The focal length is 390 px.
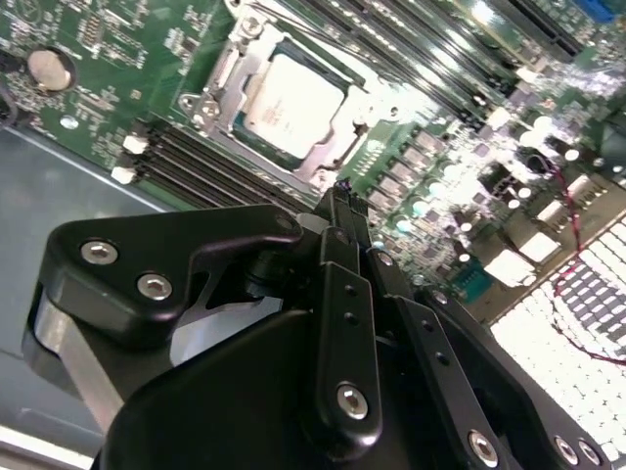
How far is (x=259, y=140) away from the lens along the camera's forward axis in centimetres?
21.2

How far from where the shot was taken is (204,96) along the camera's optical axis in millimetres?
199

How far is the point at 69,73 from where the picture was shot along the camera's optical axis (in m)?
0.196

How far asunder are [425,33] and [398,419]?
17.4 cm

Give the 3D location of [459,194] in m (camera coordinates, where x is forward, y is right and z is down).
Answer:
(0.225, 0.086, -0.023)

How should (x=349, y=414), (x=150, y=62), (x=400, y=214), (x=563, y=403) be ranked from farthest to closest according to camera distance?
(x=400, y=214), (x=150, y=62), (x=563, y=403), (x=349, y=414)

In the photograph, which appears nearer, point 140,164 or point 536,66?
point 536,66

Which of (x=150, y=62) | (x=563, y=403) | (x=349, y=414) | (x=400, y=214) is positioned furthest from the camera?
(x=400, y=214)

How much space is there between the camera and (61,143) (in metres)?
0.221

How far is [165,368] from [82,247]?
0.027m

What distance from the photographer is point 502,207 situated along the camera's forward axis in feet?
0.748

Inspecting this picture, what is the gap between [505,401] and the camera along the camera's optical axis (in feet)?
0.295

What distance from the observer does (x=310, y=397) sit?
0.209ft

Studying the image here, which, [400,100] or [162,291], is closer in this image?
[162,291]

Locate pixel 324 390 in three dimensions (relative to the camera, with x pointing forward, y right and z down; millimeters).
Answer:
(63, 2, 26)

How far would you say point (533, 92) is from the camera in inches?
7.68

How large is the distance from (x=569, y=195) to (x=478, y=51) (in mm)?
92

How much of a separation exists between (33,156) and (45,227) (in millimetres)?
49

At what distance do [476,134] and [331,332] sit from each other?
0.500ft

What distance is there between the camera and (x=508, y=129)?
0.205 metres

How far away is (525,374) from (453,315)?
0.075 feet

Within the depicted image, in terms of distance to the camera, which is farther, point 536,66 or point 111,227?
point 536,66

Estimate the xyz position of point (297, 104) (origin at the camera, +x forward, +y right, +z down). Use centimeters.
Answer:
(19.6, -0.7, -6.5)
